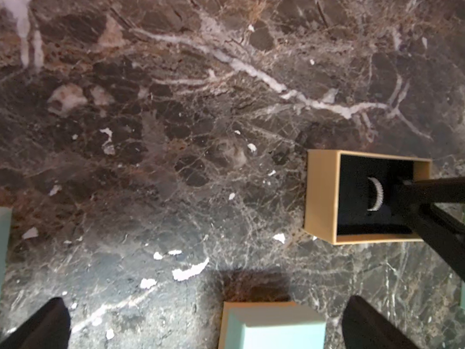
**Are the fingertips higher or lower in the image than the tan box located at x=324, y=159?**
In the image, the fingertips appear lower than the tan box located at x=324, y=159.

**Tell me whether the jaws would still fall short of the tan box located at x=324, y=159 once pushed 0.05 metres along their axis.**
Yes

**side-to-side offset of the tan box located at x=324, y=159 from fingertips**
Close to 72 millimetres to the right.

